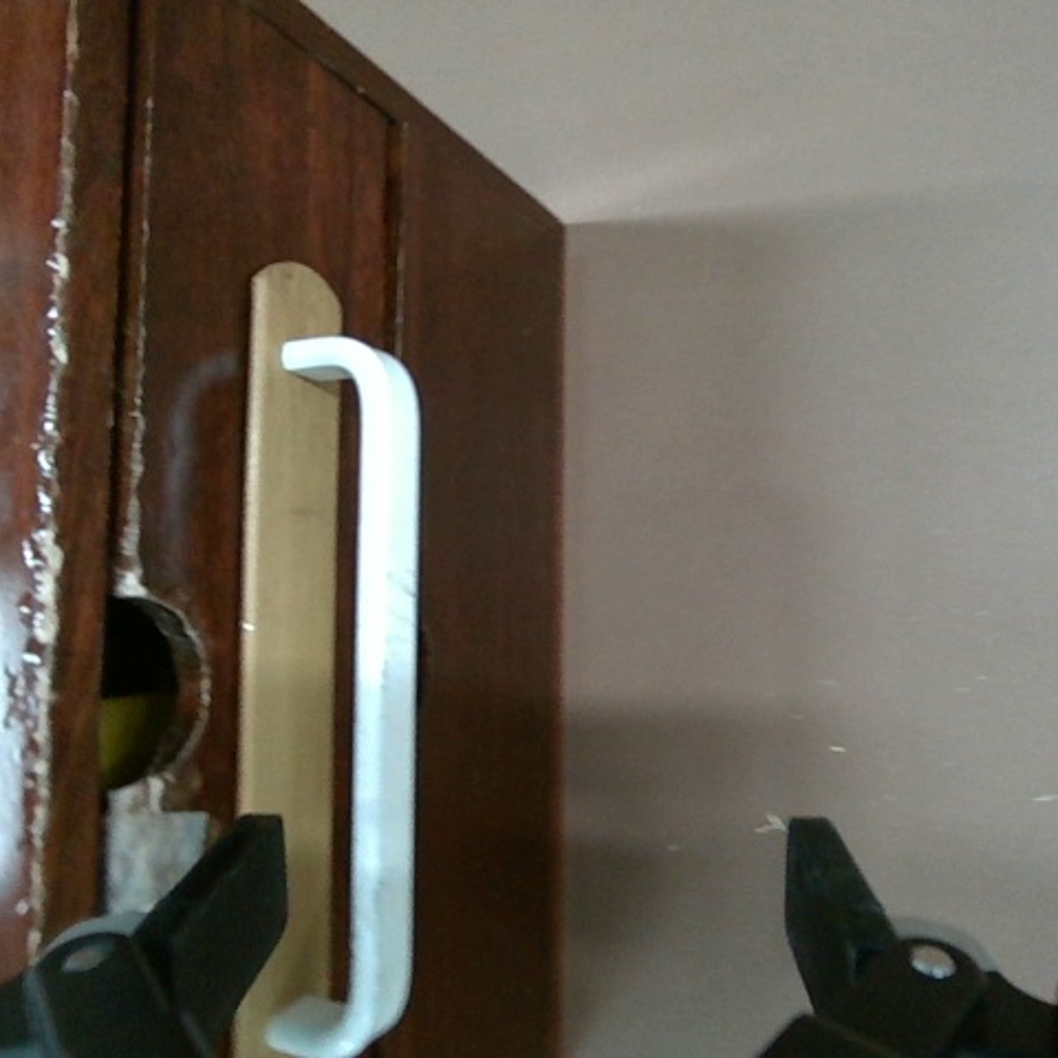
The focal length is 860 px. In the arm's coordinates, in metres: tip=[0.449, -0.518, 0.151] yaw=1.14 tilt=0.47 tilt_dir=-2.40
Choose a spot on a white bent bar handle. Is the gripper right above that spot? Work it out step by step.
White bent bar handle: pixel (320, 1026)
Going straight down, the gripper lands at: (752, 740)
Offset right in the image ≈ -0.059 m
Offset up in the image ≈ -0.044 m
Image right, in the arm's axes = (cos(yaw), sin(yaw)) = (cos(1.14), sin(1.14)) = (0.418, 0.909)
Image up, in the arm's axes = (-sin(yaw), cos(yaw)) = (-0.909, 0.418)
Move = offset right × image right + offset up × image up = -0.059 × (0.418, 0.909) + (-0.044) × (-0.909, 0.418) = (0.015, -0.072) m
Target = tip + move = (0.449, -0.518) + (0.015, -0.072) = (0.464, -0.590) m
Distance to move = √(0.015² + (-0.072)²) = 0.074 m
Lined up (within 0.02 m)? 0.074 ≥ 0.02, so no
